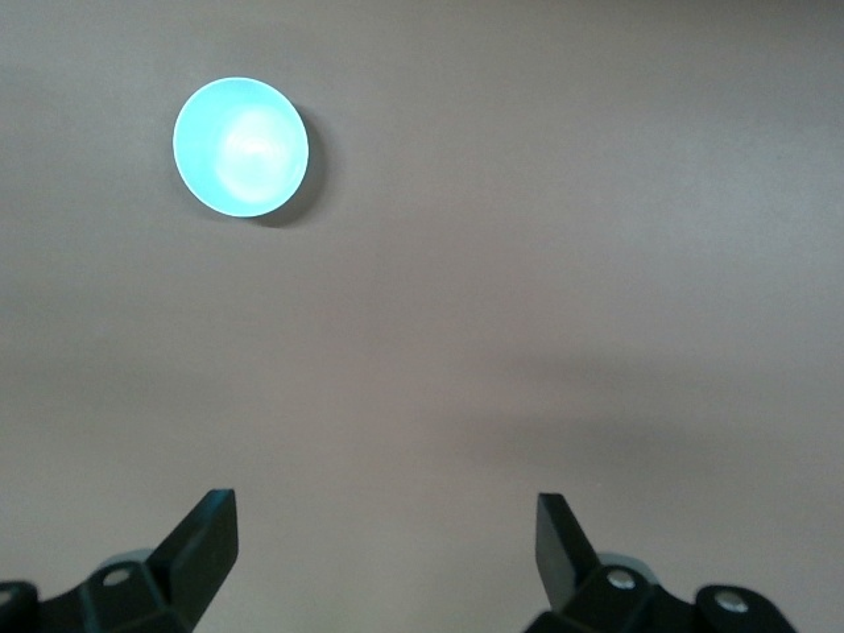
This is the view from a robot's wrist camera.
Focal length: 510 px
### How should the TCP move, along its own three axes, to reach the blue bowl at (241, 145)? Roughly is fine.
16 cm left, then 19 cm up, then 35 cm forward

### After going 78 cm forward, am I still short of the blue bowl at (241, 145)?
No

